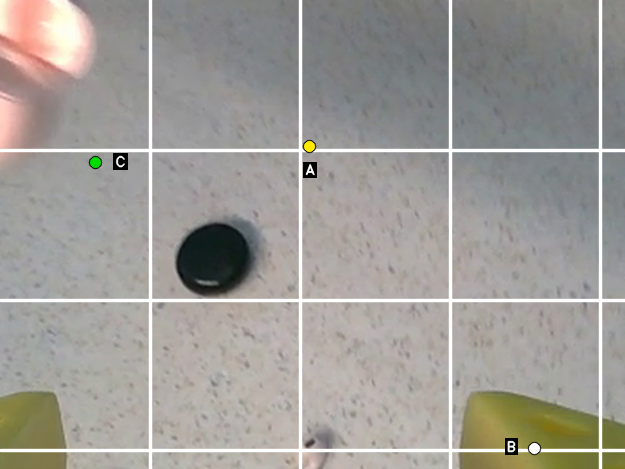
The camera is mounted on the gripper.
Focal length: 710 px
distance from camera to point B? 3 inches.
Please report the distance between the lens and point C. 20 inches.
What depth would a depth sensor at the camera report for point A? 20 inches.
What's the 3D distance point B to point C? 19 inches.
